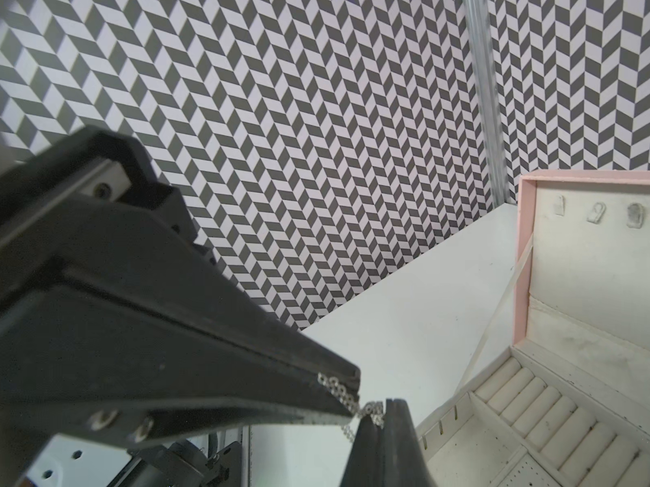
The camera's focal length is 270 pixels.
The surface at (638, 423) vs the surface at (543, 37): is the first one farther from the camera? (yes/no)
no
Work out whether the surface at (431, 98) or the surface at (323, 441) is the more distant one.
Of the surface at (431, 98) and the surface at (323, 441), the one farther from the camera is the surface at (431, 98).
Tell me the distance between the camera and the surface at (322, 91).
The surface at (322, 91) sits 509 millimeters from the camera.
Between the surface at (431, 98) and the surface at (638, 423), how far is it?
From the surface at (638, 423) to the surface at (431, 98) it is 575 millimeters.
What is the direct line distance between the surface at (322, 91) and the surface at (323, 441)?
Between the surface at (322, 91) and the surface at (323, 441), the distance is 526 millimeters.
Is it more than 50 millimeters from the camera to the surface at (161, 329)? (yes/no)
yes
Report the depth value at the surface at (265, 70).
Judging by eye, the surface at (265, 70) is 475 millimeters from the camera.
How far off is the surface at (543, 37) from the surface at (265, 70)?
The 3D distance between the surface at (265, 70) and the surface at (543, 37) comes to 477 millimeters.
